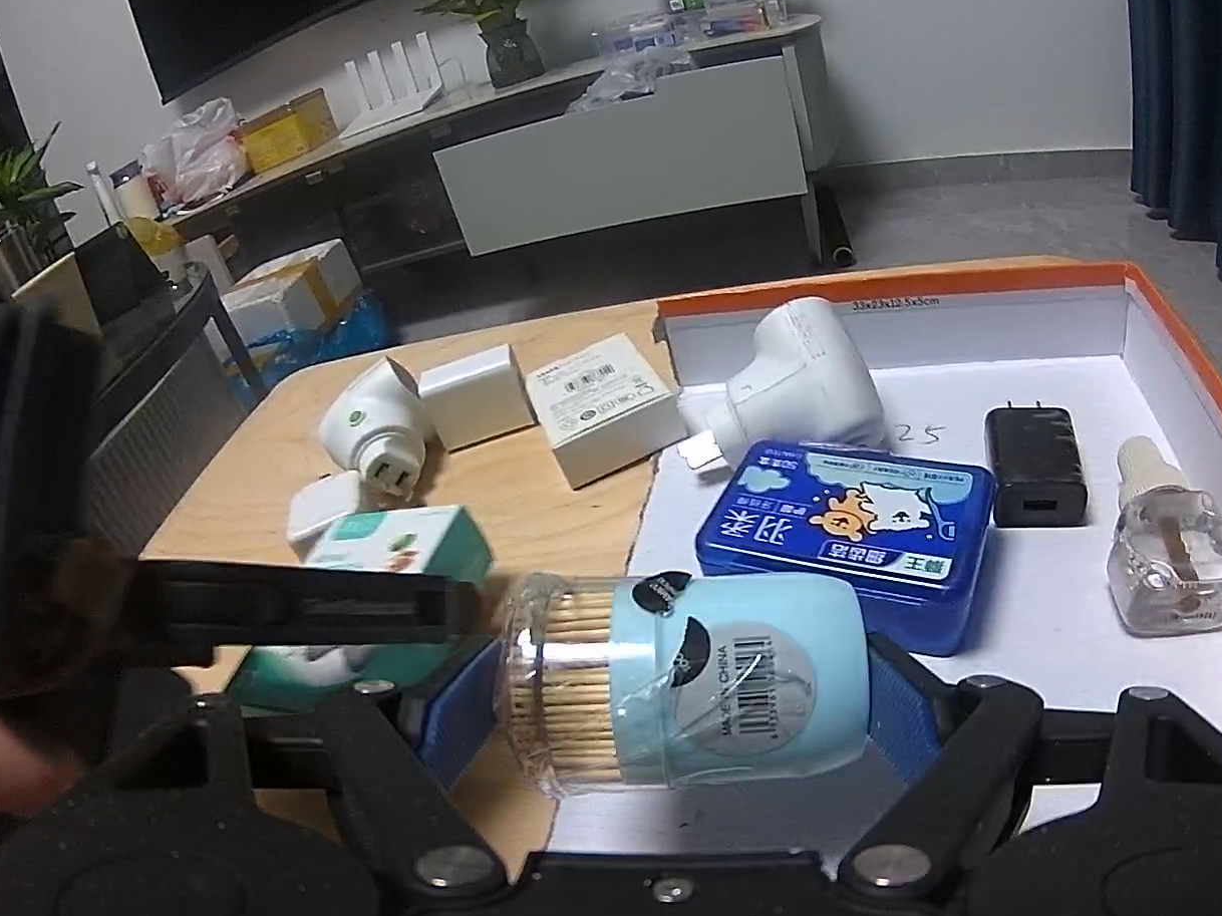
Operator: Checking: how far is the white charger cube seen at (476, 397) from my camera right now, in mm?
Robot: I'd estimate 366mm.
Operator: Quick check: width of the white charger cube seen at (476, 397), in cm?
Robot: I'd estimate 5cm.
